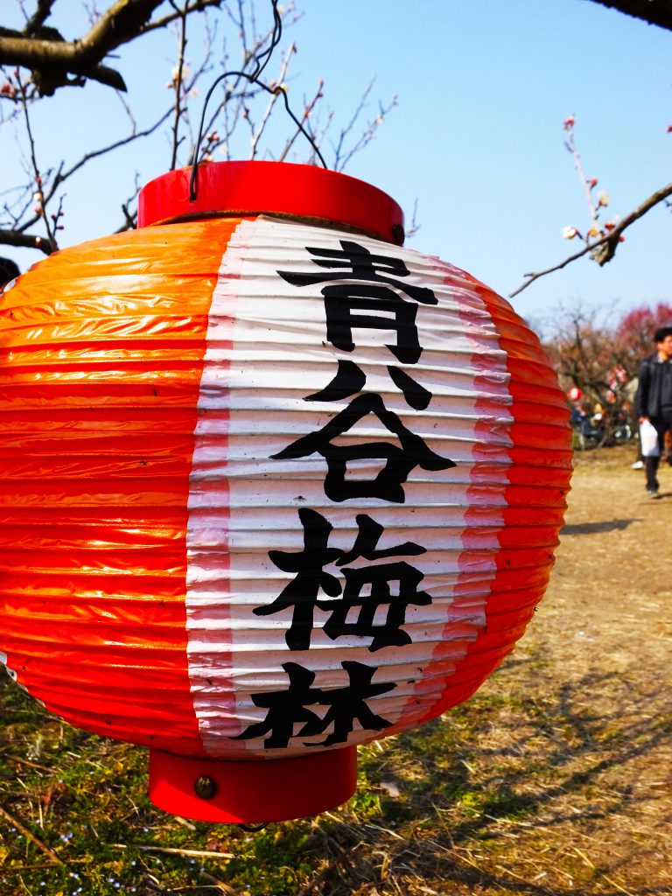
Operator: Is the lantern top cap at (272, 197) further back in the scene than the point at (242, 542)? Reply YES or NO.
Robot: YES.
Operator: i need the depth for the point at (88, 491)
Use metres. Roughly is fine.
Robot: 0.52
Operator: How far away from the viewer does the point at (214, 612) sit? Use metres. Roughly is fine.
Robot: 0.51
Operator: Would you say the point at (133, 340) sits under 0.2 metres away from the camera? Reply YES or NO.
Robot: NO.
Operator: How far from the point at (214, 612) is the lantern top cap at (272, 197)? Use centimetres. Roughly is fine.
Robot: 20
